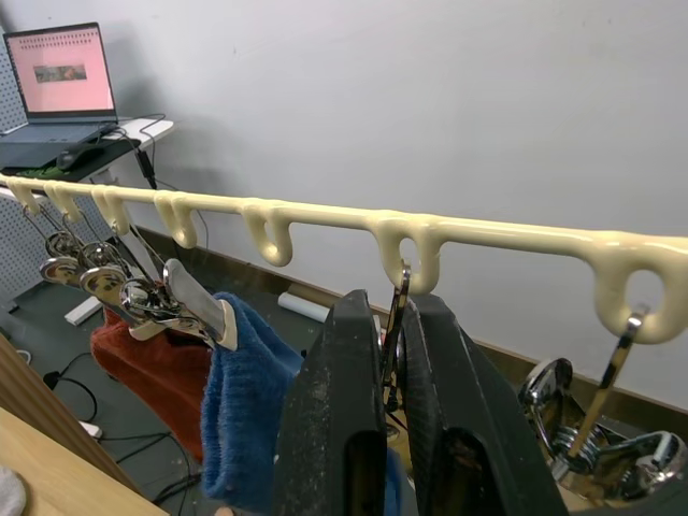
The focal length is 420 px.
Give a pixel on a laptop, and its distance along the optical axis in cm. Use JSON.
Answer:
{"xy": [60, 75], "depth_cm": 106.9}

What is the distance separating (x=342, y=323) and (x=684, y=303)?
0.06m

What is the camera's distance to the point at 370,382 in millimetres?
67

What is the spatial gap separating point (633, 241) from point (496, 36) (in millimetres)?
735

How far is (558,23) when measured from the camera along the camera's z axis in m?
0.64

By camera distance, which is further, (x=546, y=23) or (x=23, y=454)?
(x=546, y=23)

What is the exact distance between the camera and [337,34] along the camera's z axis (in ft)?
2.64

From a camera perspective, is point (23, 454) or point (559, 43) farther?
point (559, 43)

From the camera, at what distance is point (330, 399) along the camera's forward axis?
6.4 centimetres

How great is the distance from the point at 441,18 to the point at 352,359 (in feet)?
2.56

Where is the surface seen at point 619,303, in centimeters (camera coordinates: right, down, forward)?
(5.5, 0.9, 8.3)

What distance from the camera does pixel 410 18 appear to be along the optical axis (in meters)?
0.73

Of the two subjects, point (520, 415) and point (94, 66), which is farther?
point (94, 66)

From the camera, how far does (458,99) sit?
764 mm

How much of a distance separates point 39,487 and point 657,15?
88.3cm

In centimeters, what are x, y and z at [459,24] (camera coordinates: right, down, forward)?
(19.4, -39.1, 69.8)

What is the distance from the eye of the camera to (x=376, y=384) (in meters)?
0.07

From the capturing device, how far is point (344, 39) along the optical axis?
80.1 centimetres

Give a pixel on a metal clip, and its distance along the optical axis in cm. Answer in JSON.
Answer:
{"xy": [396, 314], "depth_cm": 9.2}
